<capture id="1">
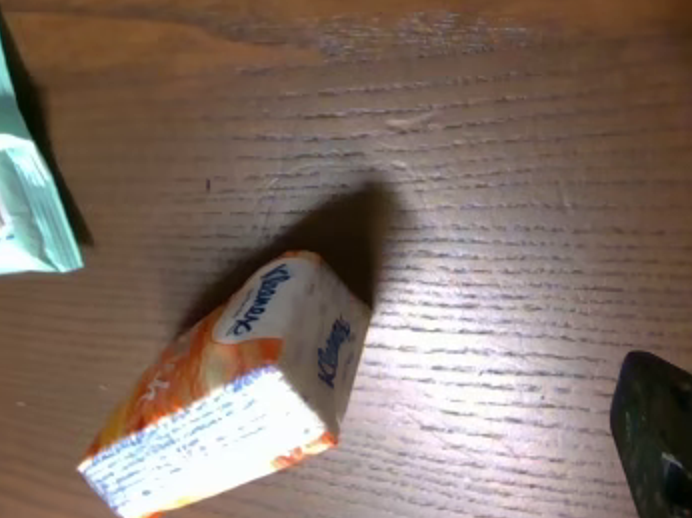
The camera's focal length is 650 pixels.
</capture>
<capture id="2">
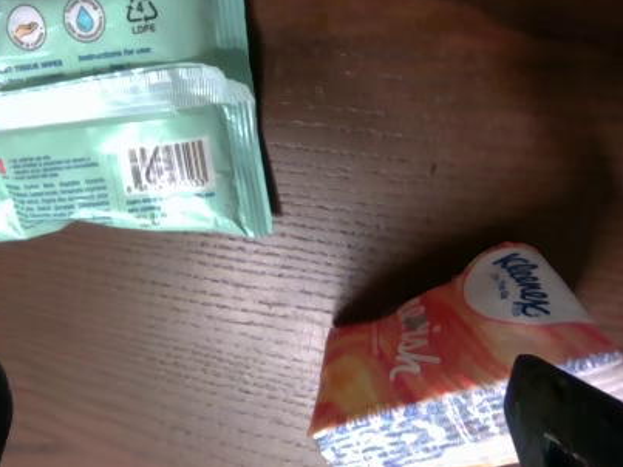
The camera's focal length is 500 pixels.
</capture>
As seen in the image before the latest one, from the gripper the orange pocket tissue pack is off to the left.
